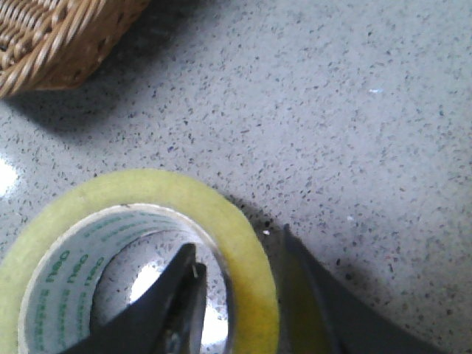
Query: The yellow basket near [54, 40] right of the gripper? Yes or no?
Result: no
Query: The tape right of the gripper? Yes or no?
Result: no
Query: In the wrist cam, what up/down offset separates the end effector's pointing axis from the yellow basket? Round it.
Result: 3 inches up
Query: Looking at the wrist feed, should the fingers be moved up or down to point at the tape?
Result: down
Query: Along the line the hand is pointing, how far ahead of the fingertips does the tape lie? Round it.
Result: 1 inch
